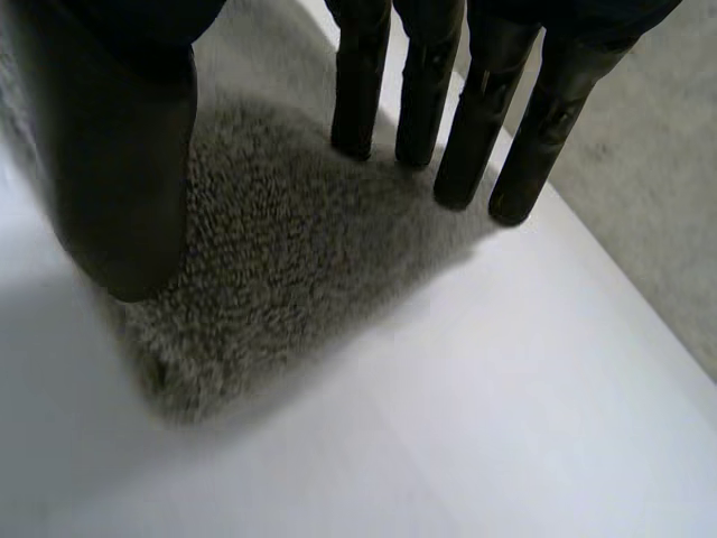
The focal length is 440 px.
Along the viewing axis, the surface at <512, 126> lies beyond the surface at <564, 275> by 9.1 in.
Out of the surface at <660, 312> and the surface at <593, 458>, closest to the camera is the surface at <593, 458>.
The distance from the camera to the surface at <571, 156> comes out to 23.3 in.
